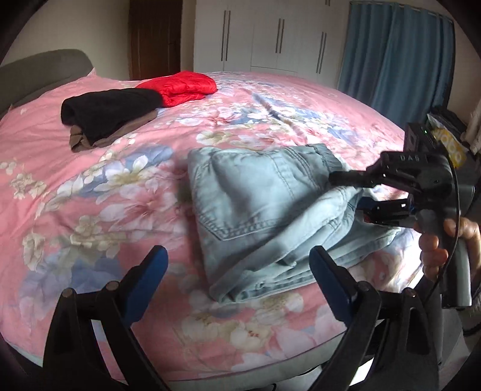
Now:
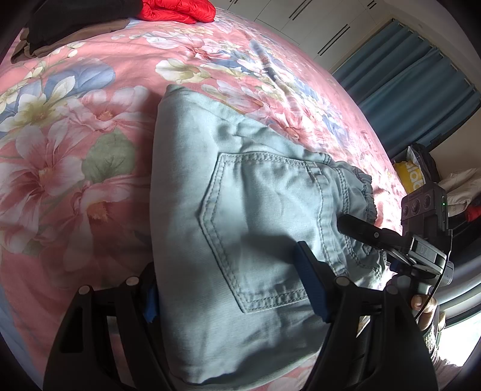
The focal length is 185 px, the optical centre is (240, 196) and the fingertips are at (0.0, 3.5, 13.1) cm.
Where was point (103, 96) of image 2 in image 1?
[172, 163]
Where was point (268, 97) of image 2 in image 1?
[277, 133]
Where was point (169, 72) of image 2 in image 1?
[206, 140]
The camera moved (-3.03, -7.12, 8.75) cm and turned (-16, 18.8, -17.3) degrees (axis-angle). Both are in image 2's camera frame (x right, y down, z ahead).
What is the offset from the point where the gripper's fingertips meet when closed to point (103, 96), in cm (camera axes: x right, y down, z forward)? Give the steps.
Same point in image 1: (172, 163)
Lens distortion: too large to triangulate
Estimated depth ~ 11.5 cm
Right of the camera ~ -12.6 cm
Down from the camera ~ -9.2 cm
From the fingertips = (right, down, depth) - fingertips = (-12.6, -9.2, 11.5) - (0.0, 3.5, 13.1) = (-12.6, -12.7, -1.6) cm
Would the fingertips close on that exact spot? no
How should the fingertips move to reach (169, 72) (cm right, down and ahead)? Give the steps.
Same point in image 1: (206, 140)
Lens distortion: too large to triangulate
Estimated depth ~ 17.2 cm
Right of the camera ~ -8.5 cm
Down from the camera ~ -14.8 cm
From the fingertips = (right, down, depth) - fingertips = (-8.5, -14.8, 17.2) - (0.0, 3.5, 13.1) = (-8.5, -18.3, 4.1) cm
Would the fingertips close on that exact spot? no
